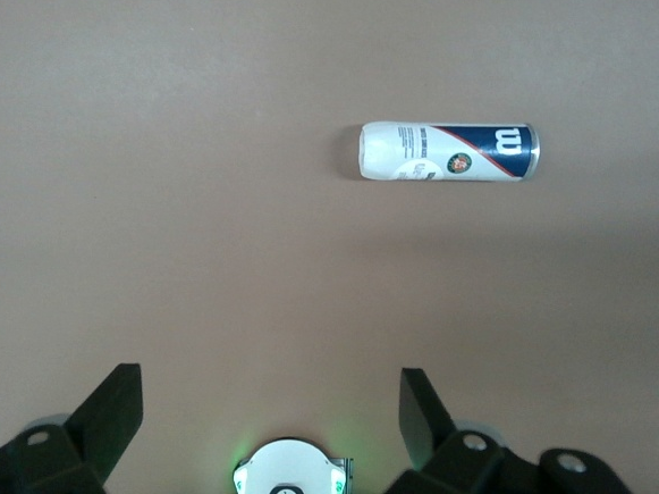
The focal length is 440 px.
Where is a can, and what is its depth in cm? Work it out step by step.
Pixel: (449, 152)
Edge pixels: (358, 151), (540, 151)
Size in the image = 540 − 358 = 182 px
True size ≈ 22.3 cm
Distance = focal length × true size ÷ size in the image = 440 × 22.3 ÷ 182 = 53.9 cm
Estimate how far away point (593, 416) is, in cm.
71.1
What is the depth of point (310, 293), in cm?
66.6
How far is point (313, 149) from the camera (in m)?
0.613
